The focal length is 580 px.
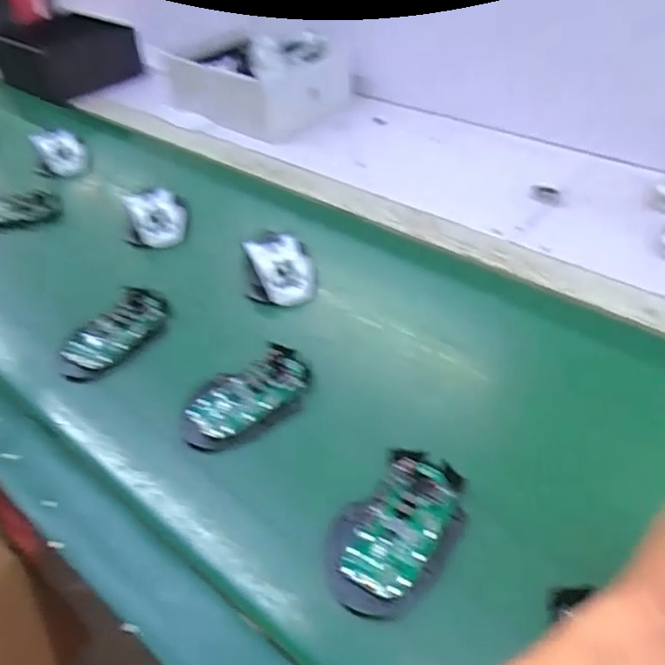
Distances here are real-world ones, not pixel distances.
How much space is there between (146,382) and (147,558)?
0.563ft

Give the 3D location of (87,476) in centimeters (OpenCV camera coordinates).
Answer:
(-19.0, 11.2, 44.8)

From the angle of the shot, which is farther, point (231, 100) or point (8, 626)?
point (231, 100)

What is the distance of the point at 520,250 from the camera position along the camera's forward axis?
0.62 metres

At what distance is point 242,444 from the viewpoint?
45.8 cm

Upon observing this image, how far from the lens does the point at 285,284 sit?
0.57m

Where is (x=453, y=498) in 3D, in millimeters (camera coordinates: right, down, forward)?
(84, 116, 401)

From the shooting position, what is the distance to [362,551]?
376 millimetres

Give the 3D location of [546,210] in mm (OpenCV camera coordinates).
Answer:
(251, -142, 676)

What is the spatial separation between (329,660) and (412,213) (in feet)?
1.58

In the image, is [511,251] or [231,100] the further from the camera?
[231,100]

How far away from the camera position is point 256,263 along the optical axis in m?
0.57

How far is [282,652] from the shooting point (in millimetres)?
344

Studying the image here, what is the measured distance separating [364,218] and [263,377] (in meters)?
0.28

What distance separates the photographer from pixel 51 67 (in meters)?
1.00

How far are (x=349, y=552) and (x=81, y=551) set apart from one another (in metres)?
0.18

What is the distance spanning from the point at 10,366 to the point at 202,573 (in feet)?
0.92

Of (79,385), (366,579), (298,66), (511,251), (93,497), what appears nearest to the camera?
(366,579)

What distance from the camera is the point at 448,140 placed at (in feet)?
2.68

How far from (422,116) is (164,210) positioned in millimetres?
430

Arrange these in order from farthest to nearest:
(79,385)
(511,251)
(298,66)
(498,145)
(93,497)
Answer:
1. (298,66)
2. (498,145)
3. (511,251)
4. (79,385)
5. (93,497)

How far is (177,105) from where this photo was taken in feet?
3.14

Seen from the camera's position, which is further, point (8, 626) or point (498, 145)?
point (498, 145)
